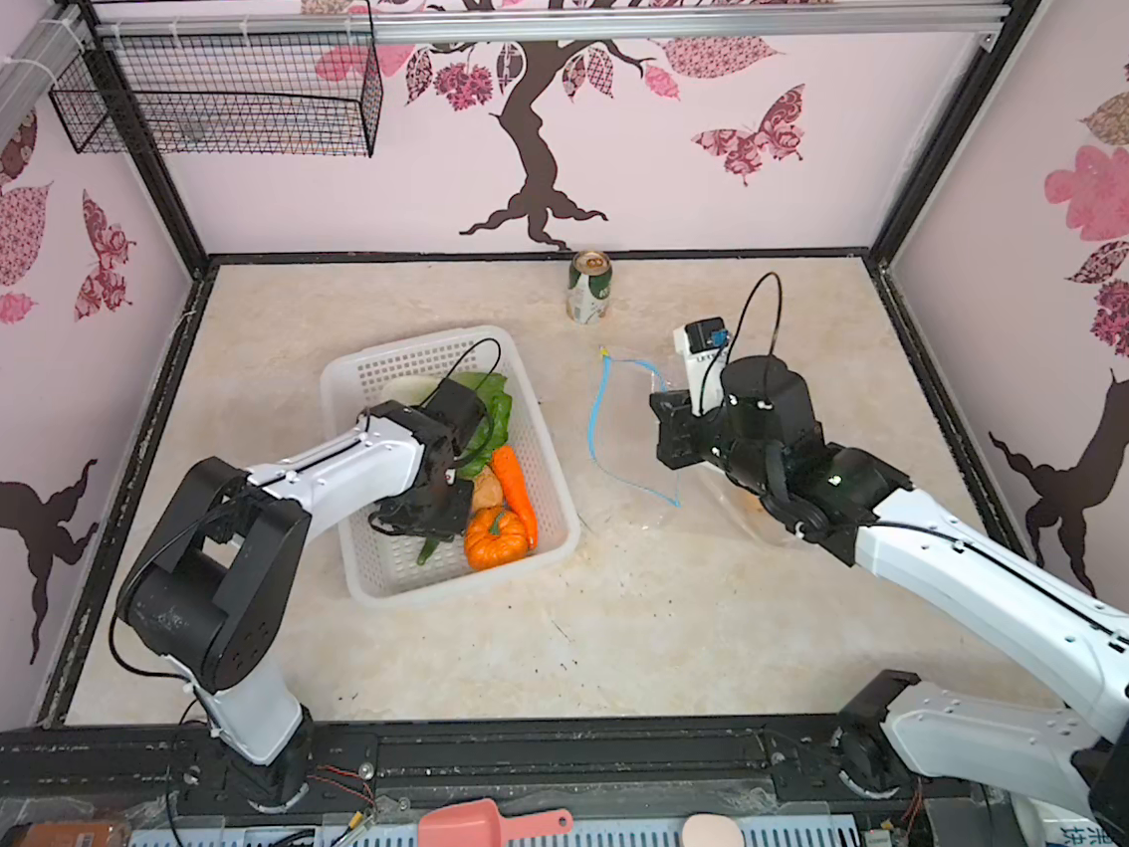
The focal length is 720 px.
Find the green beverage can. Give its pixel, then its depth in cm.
(588, 286), 106.7 cm
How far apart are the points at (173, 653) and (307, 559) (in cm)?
33.1
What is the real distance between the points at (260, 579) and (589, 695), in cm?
49.6
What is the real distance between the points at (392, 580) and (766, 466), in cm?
50.8
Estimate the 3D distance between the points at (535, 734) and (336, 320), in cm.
66.0
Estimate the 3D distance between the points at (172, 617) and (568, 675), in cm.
50.2
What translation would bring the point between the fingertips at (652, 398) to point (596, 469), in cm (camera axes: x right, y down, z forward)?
-6.1, 8.2, 1.3
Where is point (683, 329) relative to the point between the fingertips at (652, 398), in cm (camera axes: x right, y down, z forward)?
1.2, -7.8, -9.6
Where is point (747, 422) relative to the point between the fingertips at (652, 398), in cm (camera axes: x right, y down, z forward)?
4.2, 0.0, -20.0
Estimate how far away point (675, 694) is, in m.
0.814
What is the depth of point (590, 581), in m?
0.893
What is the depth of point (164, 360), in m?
1.175
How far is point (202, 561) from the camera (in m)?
0.501
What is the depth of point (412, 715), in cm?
80.3
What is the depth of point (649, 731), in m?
0.791
